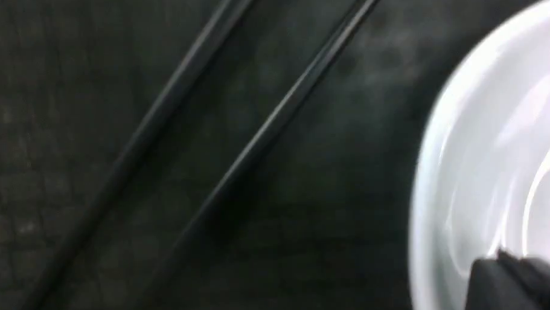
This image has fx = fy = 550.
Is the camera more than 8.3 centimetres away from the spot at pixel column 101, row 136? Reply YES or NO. YES
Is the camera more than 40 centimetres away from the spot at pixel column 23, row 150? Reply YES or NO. NO
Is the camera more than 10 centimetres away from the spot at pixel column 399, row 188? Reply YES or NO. YES
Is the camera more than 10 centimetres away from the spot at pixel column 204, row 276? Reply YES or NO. YES
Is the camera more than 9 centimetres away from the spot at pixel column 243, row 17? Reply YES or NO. YES
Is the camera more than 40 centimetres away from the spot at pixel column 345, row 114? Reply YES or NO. NO
